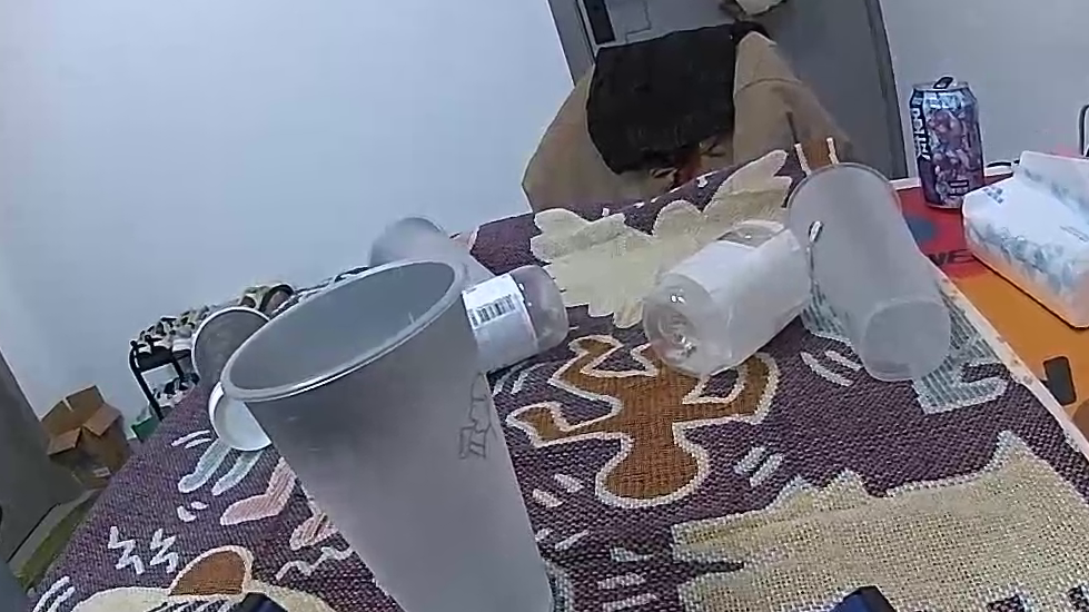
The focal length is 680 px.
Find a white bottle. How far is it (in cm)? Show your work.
Position in the image: (725, 304)
Endpoints: (695, 252), (761, 347)
Size in pixels = √((761 - 695)² + (347 - 252)²) = 116 px
Real size ≈ 6.9 cm
Distance = focal length · real size / size in pixels = 680 · 6.9 / 116 = 40.4 cm
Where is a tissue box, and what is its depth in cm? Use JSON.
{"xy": [1059, 248], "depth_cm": 32.5}
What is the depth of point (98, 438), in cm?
232.4
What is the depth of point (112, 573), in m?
0.396
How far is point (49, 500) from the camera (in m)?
2.364
